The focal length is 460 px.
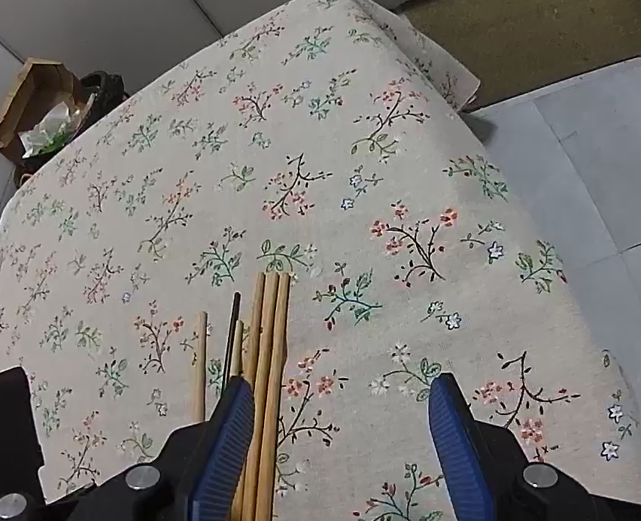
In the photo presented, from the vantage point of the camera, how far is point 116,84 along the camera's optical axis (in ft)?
2.325

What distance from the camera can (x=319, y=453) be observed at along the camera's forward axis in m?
0.234

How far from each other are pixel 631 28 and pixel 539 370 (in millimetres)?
785

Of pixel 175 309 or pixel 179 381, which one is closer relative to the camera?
pixel 179 381

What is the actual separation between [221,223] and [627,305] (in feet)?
1.534

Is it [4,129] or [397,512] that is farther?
[4,129]

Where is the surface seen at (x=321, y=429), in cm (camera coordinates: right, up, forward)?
(0.0, -9.2, 24.1)

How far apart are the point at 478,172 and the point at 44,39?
95.7 centimetres

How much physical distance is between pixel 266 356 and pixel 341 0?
1.191 ft

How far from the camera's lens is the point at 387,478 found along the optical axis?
211 millimetres

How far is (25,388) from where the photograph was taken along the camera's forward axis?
14.7 centimetres

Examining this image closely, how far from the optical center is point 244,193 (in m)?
0.353

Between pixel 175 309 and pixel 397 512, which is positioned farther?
pixel 175 309

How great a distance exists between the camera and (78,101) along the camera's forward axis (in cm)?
71.6

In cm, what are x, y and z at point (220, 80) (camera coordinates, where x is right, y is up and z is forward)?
(-10.3, 18.4, 44.3)

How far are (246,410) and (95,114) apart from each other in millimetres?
711

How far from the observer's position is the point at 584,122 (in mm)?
597

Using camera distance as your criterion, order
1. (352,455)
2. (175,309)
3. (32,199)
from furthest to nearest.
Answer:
(32,199), (175,309), (352,455)

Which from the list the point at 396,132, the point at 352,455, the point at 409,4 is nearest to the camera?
the point at 352,455

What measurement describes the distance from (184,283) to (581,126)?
1.956 feet

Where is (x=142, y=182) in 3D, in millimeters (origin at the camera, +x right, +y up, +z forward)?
(-175, 77, 428)

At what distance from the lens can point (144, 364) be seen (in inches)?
12.72

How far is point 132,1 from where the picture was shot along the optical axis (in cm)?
77.2
